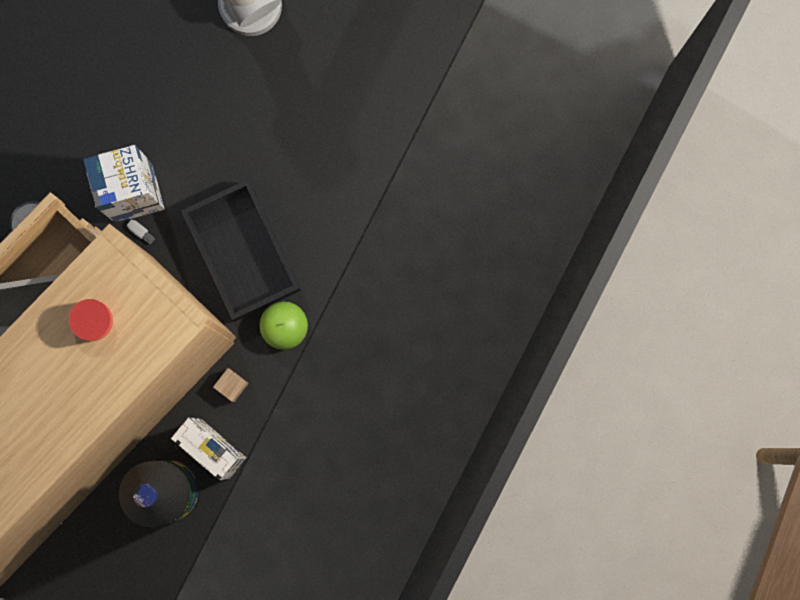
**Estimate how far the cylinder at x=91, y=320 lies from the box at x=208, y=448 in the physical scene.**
0.36 m.

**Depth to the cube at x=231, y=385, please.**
3.07 m.

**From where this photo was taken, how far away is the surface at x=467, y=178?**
3.78 m.

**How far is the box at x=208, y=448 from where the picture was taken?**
2.92 m.

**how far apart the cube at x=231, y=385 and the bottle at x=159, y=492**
0.30 m.

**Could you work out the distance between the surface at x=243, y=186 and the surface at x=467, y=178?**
0.79 m.

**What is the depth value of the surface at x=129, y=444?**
3.02 m.

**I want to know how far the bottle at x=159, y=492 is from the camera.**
2.81 m.

